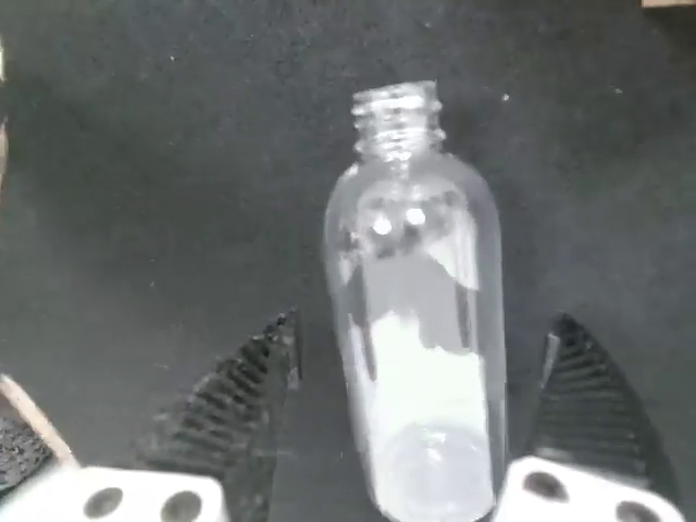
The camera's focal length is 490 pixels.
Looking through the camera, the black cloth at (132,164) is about 144 millimeters away.
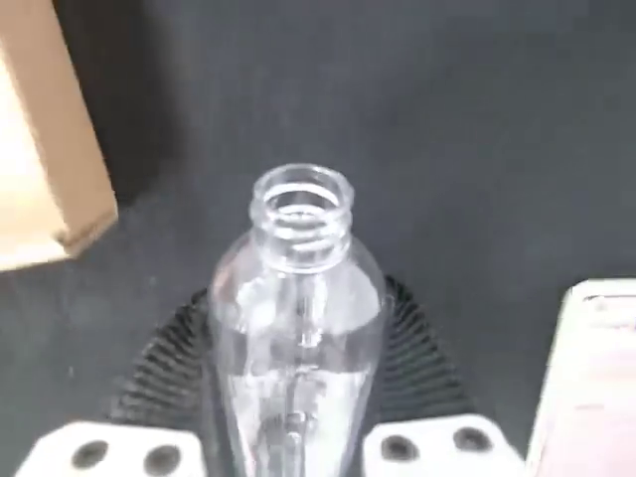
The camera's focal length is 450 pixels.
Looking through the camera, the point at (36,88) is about 145 millimeters away.
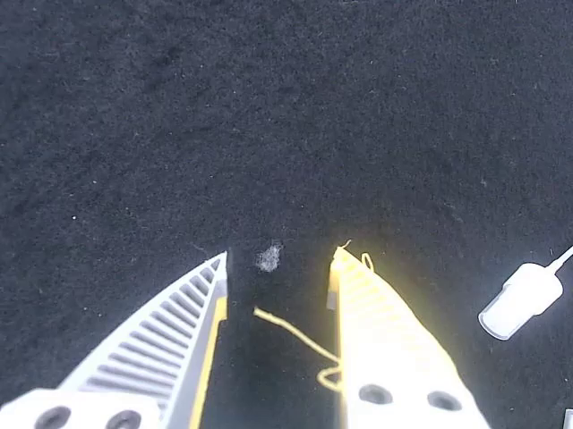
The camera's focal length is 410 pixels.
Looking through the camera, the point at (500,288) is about 213 millimeters away.
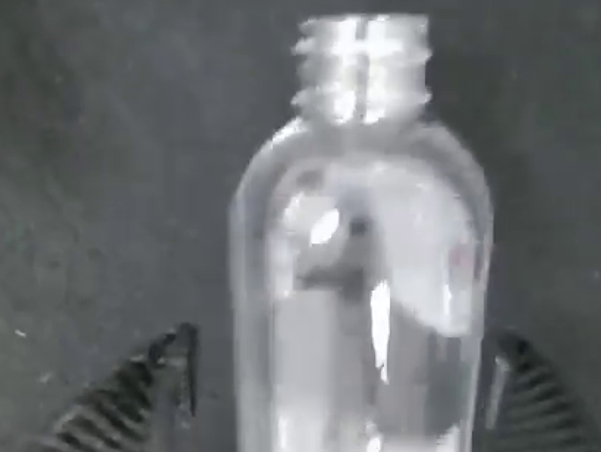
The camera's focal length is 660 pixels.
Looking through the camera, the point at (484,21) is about 121 millimeters away.
